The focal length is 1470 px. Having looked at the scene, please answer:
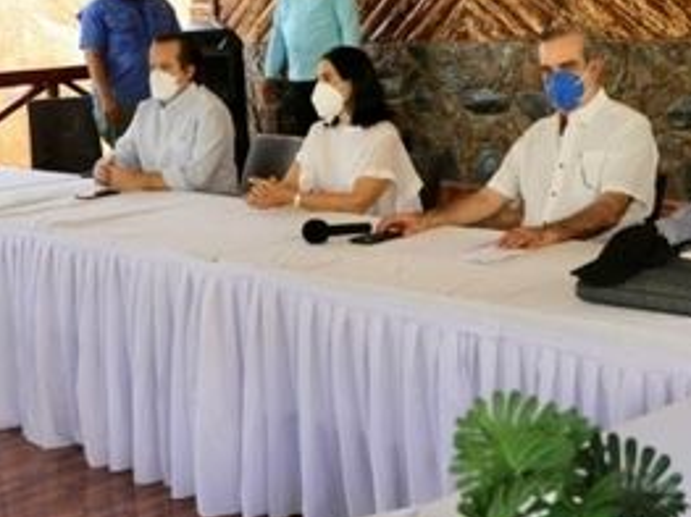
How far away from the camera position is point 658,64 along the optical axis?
20.4 ft

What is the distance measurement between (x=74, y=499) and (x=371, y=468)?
3.14 feet

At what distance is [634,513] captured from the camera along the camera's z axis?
1.56m

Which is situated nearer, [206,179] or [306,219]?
[306,219]

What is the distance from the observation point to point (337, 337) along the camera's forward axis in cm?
324

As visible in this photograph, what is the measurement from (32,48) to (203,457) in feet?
32.2

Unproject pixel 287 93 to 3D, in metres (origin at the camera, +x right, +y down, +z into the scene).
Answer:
(-0.30, -0.87, 7.69)

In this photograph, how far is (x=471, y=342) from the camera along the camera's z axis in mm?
2937

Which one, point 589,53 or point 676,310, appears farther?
point 589,53

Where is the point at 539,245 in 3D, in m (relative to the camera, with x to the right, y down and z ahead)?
(0.46, -0.03, 3.43)

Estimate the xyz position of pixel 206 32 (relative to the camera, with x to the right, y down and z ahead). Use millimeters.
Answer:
(-749, -1218, 7931)

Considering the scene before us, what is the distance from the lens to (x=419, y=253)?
135 inches

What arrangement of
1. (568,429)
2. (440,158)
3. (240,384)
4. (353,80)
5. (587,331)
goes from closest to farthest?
(568,429) → (587,331) → (240,384) → (353,80) → (440,158)

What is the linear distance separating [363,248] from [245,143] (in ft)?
15.1

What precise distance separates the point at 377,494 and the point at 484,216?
1.07 meters

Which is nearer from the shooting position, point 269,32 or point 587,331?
point 587,331

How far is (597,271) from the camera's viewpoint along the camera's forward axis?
9.32ft

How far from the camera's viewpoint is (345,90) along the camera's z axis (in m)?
4.32

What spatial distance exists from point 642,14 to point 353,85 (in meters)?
2.35

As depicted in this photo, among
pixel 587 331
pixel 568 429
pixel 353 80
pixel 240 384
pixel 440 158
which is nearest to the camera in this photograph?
pixel 568 429

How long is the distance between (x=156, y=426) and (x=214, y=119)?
1399mm

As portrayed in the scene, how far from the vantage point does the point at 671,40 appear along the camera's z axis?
242 inches

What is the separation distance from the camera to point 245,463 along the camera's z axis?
11.6 feet
